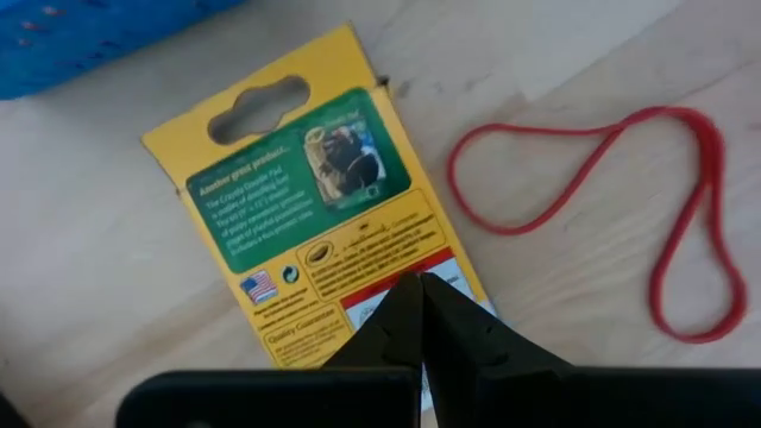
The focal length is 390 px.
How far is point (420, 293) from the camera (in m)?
0.089
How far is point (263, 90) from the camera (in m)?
0.106
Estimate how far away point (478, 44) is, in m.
0.115
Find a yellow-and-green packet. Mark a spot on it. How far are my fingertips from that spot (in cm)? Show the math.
Where the fingertips would meet: pixel (419, 285), depth ≈ 11.0 cm
Yellow-and-green packet: pixel (321, 226), depth ≈ 11.3 cm
Forward = object depth − fingertip depth = 11.3 − 11.0 = 0.3 cm
Right of the fingertips ≈ -2.8 cm
Down from the fingertips ≈ -1.7 cm
Total distance = √(forward² + right² + down²) = √(0.3² + (-2.8)² + (-1.7)²) = 3.3 cm
